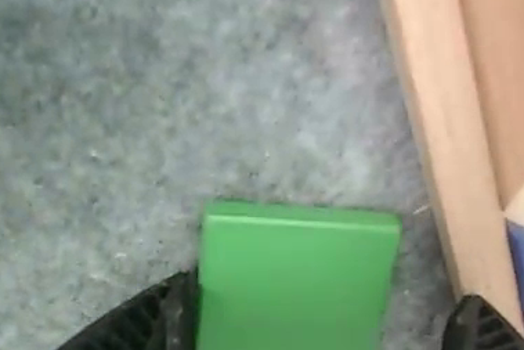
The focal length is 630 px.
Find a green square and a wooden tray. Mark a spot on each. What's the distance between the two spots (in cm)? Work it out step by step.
Green square: at (295, 300), depth ~ 12.4 cm
Wooden tray: at (426, 57), depth ~ 10.7 cm
Difference across the image ~ 4.9 cm
Depth difference = 12.4 - 10.7 = 1.7 cm
Straight-line distance = sqrt(difference across the image**2 + depth difference**2) = sqrt(4.9**2 + 1.7**2) = 5.2 cm
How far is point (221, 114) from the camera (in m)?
0.115
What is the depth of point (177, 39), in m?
0.110
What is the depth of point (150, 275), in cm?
12.6
